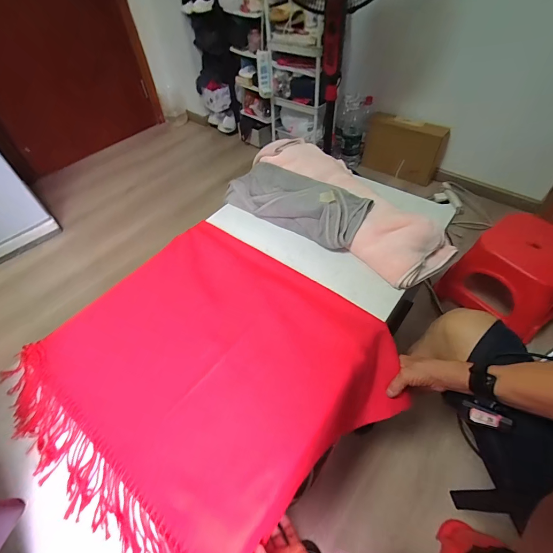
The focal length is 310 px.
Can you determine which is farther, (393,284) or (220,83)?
(220,83)

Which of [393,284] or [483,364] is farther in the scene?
[393,284]

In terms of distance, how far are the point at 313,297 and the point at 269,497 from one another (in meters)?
0.32

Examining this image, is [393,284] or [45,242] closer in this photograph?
[393,284]

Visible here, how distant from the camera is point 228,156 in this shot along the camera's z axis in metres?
1.77

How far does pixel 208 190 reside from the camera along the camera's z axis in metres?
1.68

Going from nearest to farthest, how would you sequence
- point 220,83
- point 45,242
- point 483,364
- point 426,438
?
point 483,364 → point 426,438 → point 45,242 → point 220,83

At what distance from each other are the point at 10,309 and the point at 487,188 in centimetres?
214.8

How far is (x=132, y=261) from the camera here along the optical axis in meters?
1.53

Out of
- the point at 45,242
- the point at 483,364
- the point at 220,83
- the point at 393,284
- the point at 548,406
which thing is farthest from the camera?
the point at 220,83

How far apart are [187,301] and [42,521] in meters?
0.36

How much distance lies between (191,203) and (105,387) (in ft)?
4.37

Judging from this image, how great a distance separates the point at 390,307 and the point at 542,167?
3.828ft

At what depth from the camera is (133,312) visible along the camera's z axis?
0.60 metres

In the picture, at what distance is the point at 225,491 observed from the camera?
43.6cm

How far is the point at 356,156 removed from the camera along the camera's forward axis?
5.156 feet

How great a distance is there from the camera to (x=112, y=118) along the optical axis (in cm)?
184.5

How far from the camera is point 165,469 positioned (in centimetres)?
43.9

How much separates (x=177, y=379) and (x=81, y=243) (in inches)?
46.69

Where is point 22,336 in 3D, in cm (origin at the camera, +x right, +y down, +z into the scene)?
(-107.2, 25.1, 132.0)

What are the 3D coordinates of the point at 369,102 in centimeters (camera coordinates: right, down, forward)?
(42.9, -80.0, 143.8)

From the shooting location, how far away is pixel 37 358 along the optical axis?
1.798ft

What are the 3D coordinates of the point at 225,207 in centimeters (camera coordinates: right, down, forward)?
(-13.3, -18.0, 81.5)
